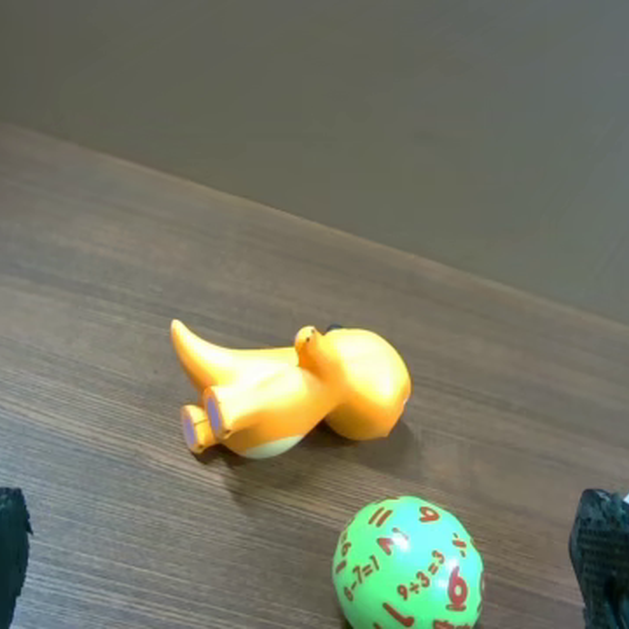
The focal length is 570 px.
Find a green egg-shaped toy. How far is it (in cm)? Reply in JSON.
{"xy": [409, 577], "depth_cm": 22.4}
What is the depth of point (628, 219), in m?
0.578
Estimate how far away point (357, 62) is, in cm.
54.3
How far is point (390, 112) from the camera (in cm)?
56.2
